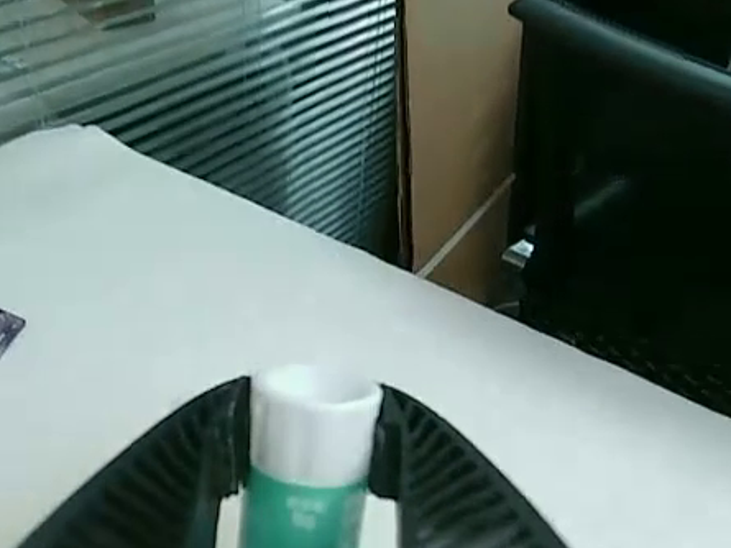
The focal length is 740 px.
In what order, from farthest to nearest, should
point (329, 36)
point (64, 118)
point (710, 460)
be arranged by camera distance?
1. point (329, 36)
2. point (64, 118)
3. point (710, 460)

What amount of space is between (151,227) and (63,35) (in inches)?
12.75

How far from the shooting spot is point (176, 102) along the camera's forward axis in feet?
3.28

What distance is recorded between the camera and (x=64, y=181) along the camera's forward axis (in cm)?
71.1

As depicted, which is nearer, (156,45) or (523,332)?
(523,332)

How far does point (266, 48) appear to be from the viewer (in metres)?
1.11

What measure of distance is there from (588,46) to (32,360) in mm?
461

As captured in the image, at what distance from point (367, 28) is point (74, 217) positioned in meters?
0.81

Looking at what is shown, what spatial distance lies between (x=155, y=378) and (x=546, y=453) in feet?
0.86

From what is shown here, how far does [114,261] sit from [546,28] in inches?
15.32

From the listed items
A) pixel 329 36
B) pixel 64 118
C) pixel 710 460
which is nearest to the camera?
pixel 710 460

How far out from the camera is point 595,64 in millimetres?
566

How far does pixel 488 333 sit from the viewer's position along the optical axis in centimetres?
55.3

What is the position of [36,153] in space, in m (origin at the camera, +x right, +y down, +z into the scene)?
(-0.339, -0.124, 0.754)

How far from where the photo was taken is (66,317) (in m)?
0.55

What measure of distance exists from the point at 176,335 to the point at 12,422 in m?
0.12

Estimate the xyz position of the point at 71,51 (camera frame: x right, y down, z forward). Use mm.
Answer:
(-337, -255, 843)

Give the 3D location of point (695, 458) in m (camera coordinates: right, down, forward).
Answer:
(0.204, 0.114, 0.468)

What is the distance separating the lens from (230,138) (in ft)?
3.64

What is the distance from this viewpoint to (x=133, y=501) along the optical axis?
0.10 m

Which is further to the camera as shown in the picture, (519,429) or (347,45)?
(347,45)

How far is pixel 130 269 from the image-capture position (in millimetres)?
601

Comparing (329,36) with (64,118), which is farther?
(329,36)
